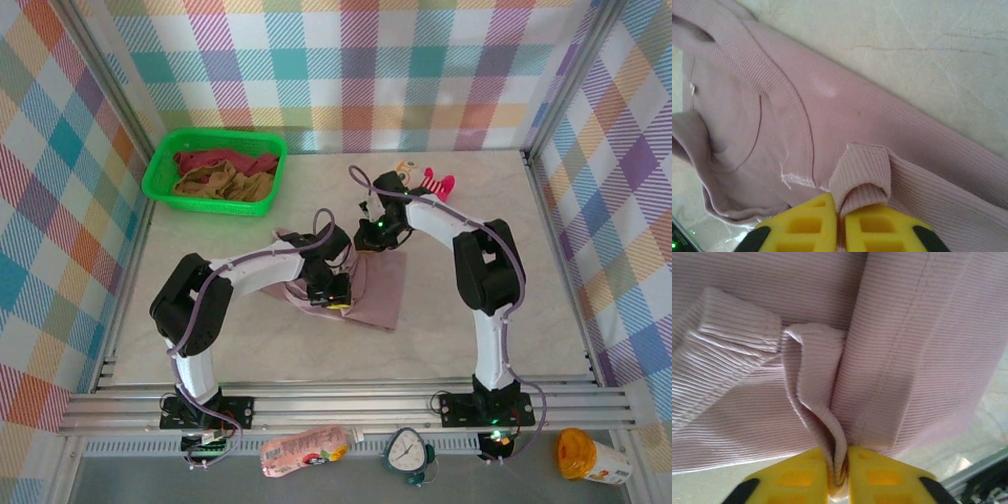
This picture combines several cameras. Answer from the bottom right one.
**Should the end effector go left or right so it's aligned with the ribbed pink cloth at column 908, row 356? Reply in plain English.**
For alignment with the ribbed pink cloth at column 908, row 356, the direction of travel is right.

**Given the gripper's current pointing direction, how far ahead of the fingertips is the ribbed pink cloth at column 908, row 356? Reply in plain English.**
Measured along the approach axis, the fingertips are short of the ribbed pink cloth at column 908, row 356 by 1.6 cm.

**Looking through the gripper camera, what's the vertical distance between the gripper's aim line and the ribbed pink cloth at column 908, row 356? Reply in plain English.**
In the end effector's frame, the ribbed pink cloth at column 908, row 356's up/down displacement from the approach line is 4.2 cm up.

